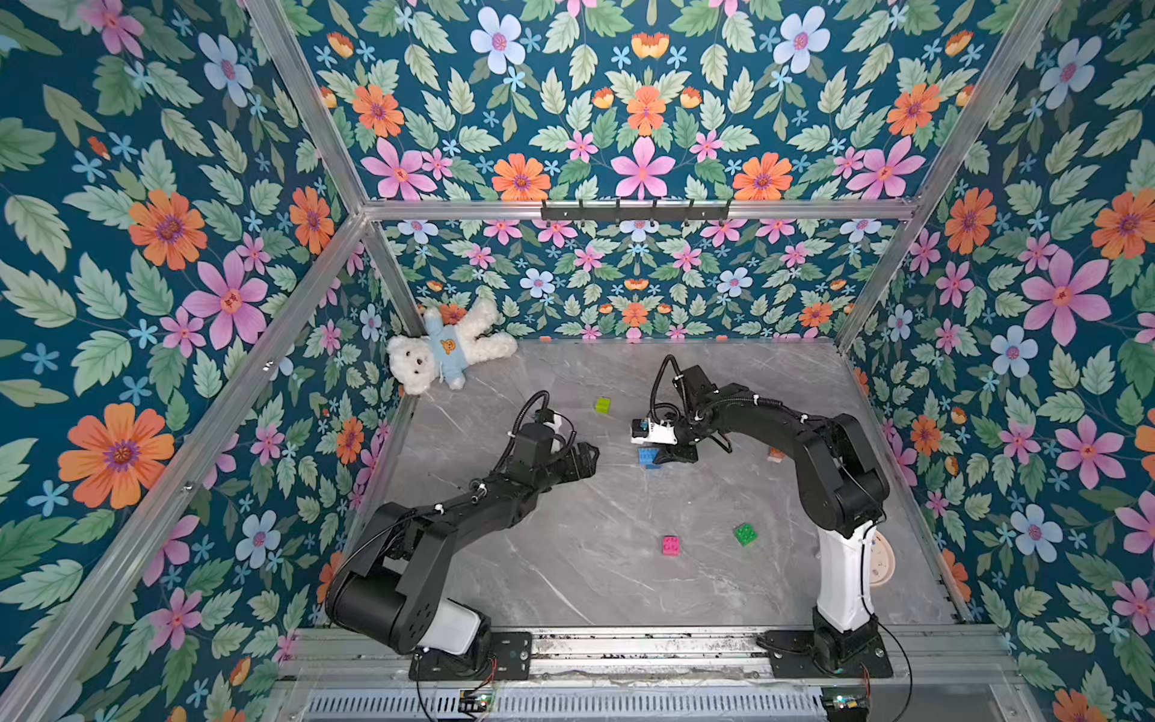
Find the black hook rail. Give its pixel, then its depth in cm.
(553, 210), 93.0 cm
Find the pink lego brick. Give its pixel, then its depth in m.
(670, 543), 0.859 m
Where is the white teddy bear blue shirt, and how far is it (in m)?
(446, 350), 1.097 m
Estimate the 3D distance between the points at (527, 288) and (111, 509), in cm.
81.6
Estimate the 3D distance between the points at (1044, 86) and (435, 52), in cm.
98.6
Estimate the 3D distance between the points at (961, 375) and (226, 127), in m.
1.318
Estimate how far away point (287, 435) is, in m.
0.776
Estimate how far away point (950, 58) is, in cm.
75.4
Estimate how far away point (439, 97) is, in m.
0.795
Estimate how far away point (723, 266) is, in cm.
109.1
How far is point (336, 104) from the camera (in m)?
0.801
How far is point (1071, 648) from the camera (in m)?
0.656
